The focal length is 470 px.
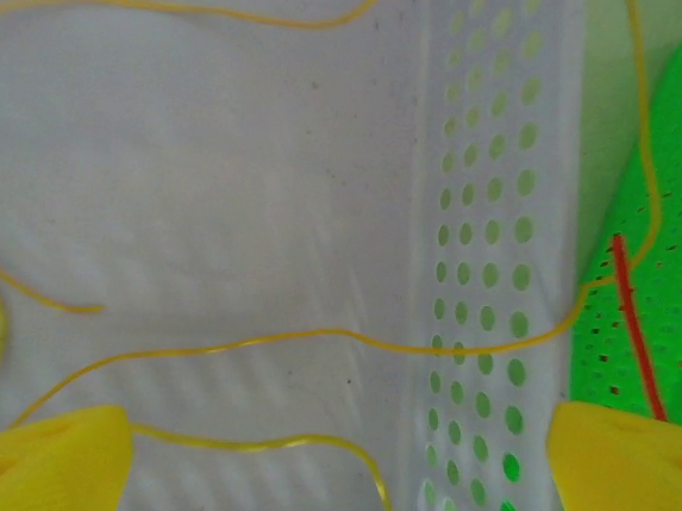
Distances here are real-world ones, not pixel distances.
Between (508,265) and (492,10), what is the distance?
0.094 m

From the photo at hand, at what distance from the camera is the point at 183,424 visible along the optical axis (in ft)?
0.581

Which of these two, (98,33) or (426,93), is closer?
(98,33)

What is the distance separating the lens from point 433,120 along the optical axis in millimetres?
203

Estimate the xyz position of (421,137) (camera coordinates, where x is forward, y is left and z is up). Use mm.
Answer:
(205, -35, 52)

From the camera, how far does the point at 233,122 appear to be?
181mm

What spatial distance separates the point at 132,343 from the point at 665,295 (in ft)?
0.608

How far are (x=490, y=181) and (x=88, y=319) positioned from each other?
15.1 cm

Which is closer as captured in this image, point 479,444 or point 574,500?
point 574,500

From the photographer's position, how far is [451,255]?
0.182 meters

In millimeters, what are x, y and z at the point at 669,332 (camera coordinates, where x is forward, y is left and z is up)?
(145, -102, -24)

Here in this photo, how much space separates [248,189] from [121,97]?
0.186 ft

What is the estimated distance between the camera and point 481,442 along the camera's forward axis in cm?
15.6

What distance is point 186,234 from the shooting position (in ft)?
0.580

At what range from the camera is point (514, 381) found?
0.143 meters

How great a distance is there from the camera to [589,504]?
81 millimetres

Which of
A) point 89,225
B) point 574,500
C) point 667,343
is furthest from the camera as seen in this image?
point 89,225

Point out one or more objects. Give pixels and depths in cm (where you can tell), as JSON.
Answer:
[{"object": "red cable", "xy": [634, 326]}, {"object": "green basket", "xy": [675, 262], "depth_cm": 15.7}]
